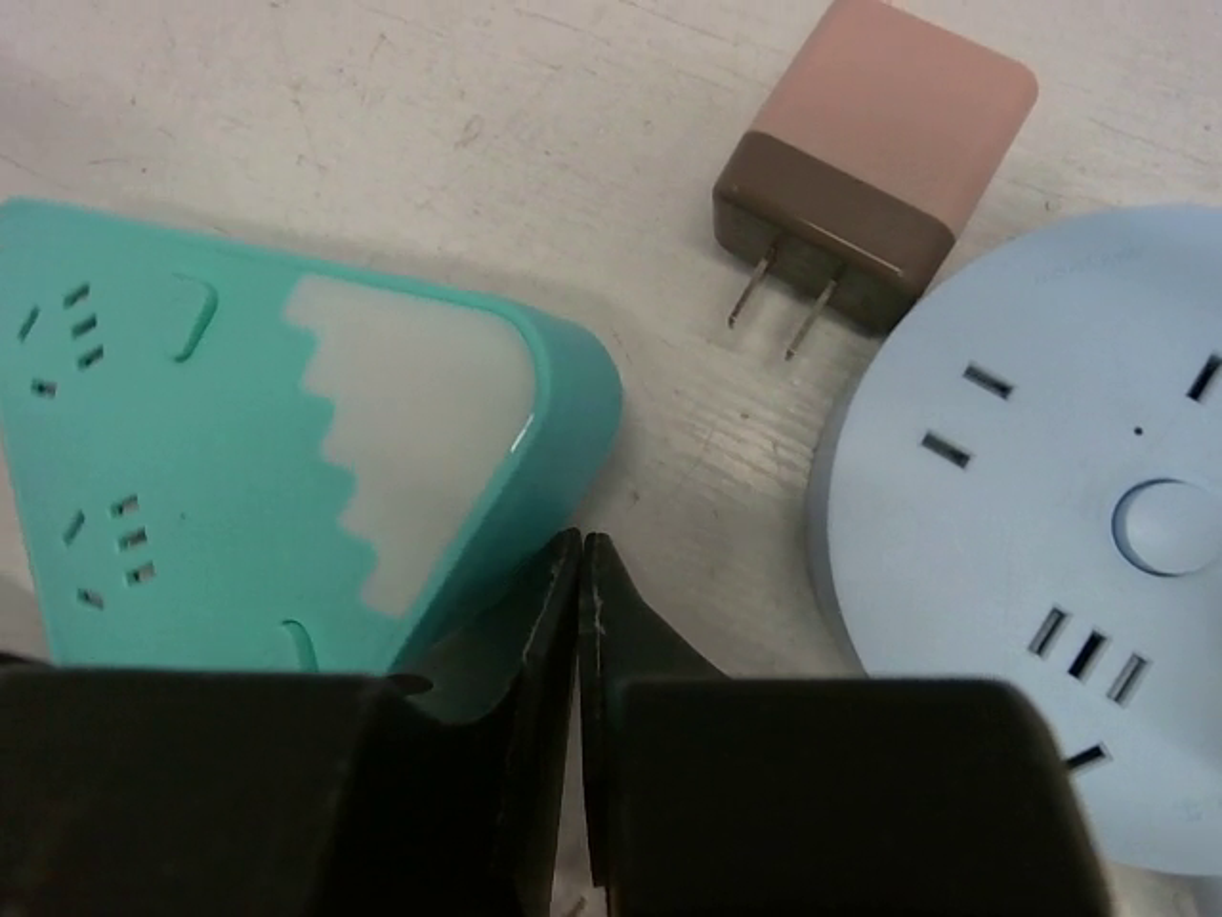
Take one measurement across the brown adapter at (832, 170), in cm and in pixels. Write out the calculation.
Physical size: about 4.0 cm
Edges: (753, 125), (956, 240)
Apparent size = sqrt((956 - 753)^2 + (240 - 125)^2) = 233 px
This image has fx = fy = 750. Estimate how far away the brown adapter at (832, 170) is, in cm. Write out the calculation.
Depth = focal length * physical size / apparent size = 750 * 4.0 / 233 = 12.9 cm
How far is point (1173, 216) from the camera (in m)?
0.114
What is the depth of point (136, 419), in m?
0.132
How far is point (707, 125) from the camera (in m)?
0.158
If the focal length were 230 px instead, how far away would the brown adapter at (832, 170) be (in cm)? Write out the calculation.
Depth = focal length * physical size / apparent size = 230 * 4.0 / 233 = 3.9 cm
